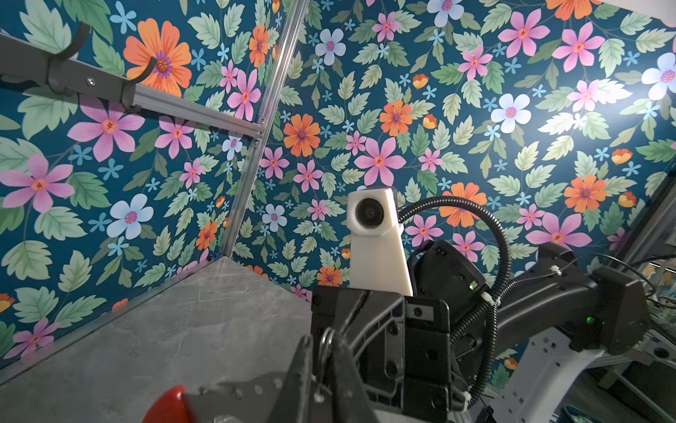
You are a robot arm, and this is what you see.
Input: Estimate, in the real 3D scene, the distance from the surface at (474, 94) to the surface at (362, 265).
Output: Approximately 25.1 in
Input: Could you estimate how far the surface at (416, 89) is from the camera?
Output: Approximately 25.0 in
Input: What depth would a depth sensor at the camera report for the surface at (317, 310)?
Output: Approximately 7.5 in
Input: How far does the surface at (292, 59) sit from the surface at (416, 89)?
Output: Approximately 14.3 in
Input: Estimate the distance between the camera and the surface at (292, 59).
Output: Approximately 27.4 in
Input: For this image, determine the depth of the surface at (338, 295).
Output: Approximately 6.9 in
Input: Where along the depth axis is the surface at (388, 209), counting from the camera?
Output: Approximately 6.9 in
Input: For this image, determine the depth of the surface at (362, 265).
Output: Approximately 7.6 in
